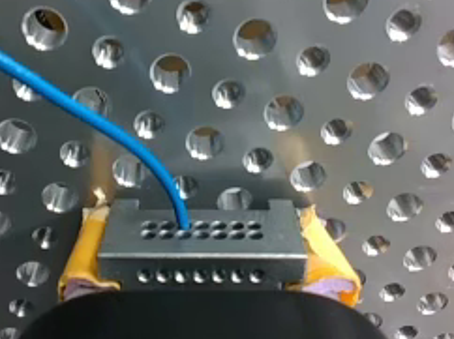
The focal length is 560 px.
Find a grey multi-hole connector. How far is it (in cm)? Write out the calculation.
Position in the image: (239, 251)
Edges: (102, 245), (302, 245)
Span in pixels = 302 - 102 = 200 px
True span ≈ 3.9 cm
Distance from the camera = focal length × true span / span in pixels = 560 × 3.9 / 200 = 10.9 cm
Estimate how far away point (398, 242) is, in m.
0.157
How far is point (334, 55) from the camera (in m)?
0.126
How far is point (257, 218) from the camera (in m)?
0.121
